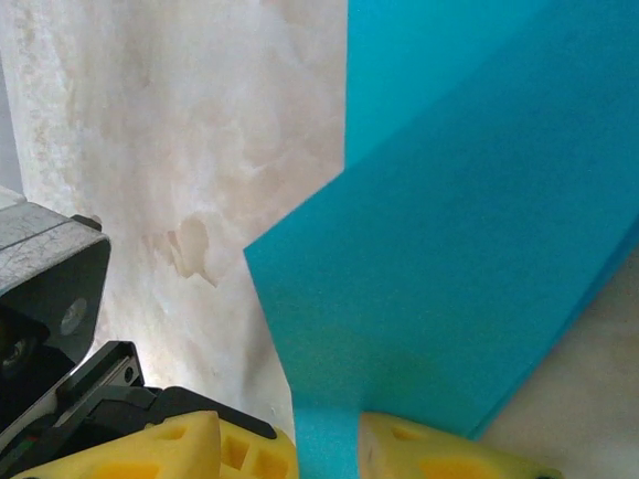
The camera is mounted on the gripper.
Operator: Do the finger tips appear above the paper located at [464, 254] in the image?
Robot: no
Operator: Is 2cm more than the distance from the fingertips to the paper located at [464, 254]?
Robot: no
